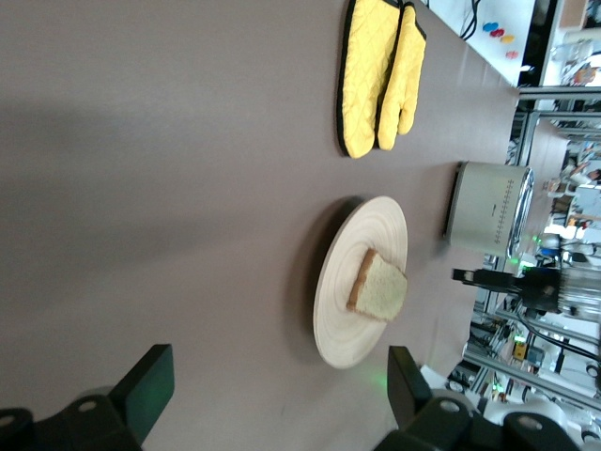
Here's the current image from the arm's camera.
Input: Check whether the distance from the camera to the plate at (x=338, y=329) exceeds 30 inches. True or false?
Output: false
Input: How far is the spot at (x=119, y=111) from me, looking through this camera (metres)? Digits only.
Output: 0.295
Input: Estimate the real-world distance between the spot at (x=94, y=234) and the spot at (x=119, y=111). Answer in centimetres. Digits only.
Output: 10.3
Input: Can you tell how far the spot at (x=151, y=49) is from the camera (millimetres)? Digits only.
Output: 305
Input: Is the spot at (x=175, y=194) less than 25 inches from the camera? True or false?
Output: true
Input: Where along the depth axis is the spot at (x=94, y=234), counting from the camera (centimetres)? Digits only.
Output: 30.0
